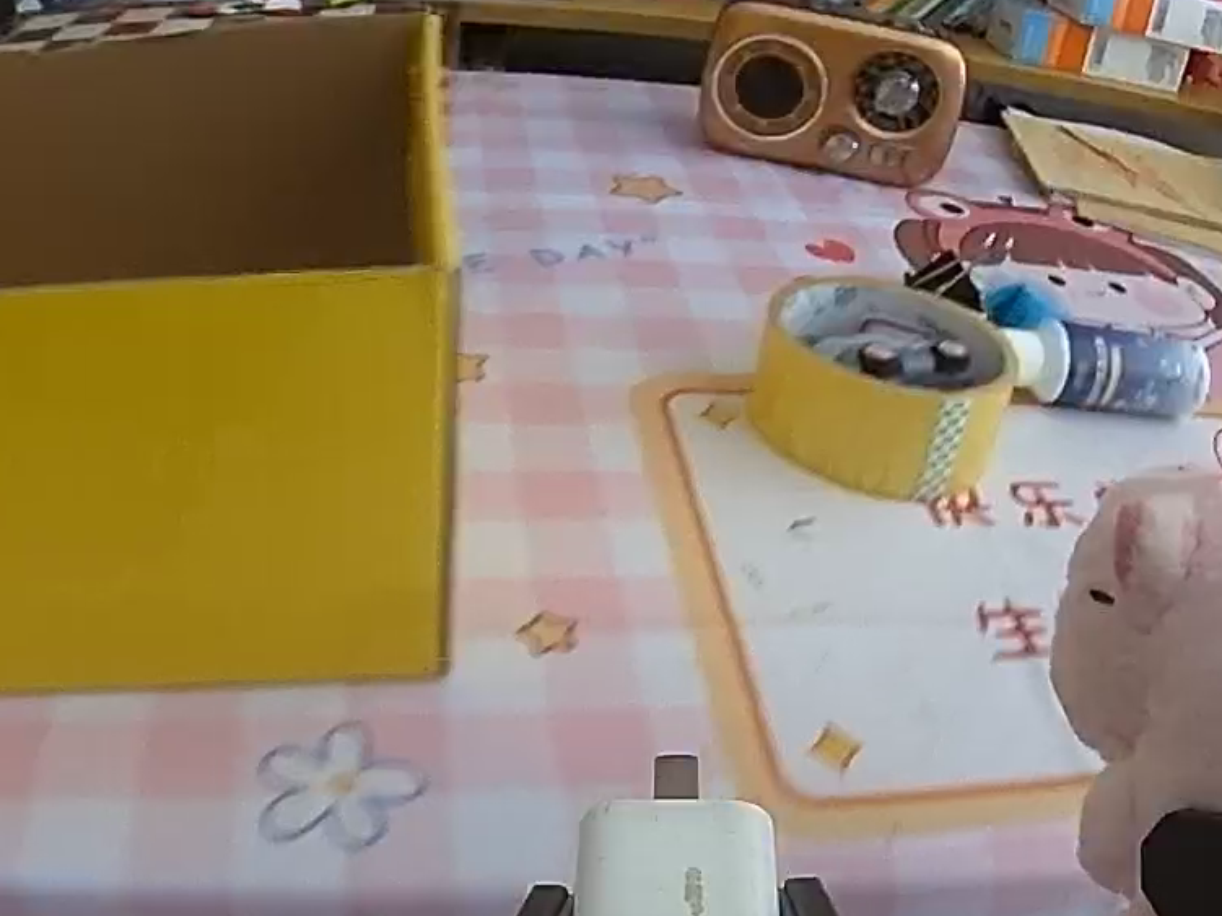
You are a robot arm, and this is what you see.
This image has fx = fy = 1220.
Query: Would the yellow tape roll make it through a 170 mm-wide passage?
Result: Yes
Query: How far is the bottle near column 1068, row 363 from me, looking through this camera?
Result: 451 mm
Query: farther from camera: the yellow tape roll or the brown retro radio?
Result: The brown retro radio
